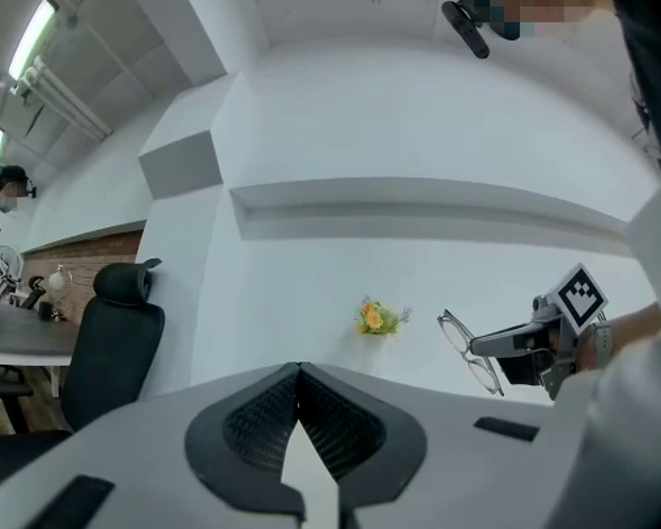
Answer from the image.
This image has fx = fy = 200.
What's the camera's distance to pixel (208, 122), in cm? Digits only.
54.1

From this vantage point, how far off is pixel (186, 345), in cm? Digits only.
47.6

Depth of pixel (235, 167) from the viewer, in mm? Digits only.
684

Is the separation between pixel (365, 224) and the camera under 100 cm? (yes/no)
yes

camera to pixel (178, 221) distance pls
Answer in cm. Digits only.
61.1

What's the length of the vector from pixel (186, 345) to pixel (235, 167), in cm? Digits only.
68.3

